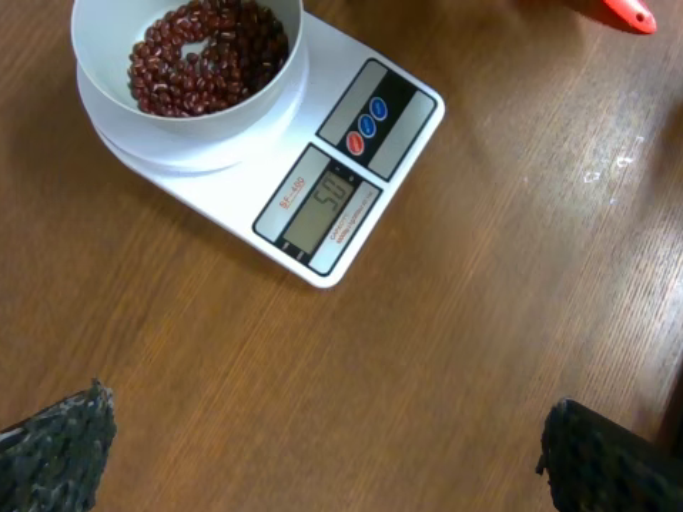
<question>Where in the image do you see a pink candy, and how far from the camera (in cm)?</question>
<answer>No pink candy in view, so I can't say.</answer>
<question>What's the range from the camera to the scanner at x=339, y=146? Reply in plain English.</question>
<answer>I can't spot any scanner.</answer>
<question>For this image, determine the depth of the surface at x=114, y=171. Reply in plain English.</question>
<answer>Approximately 30.9 cm.</answer>
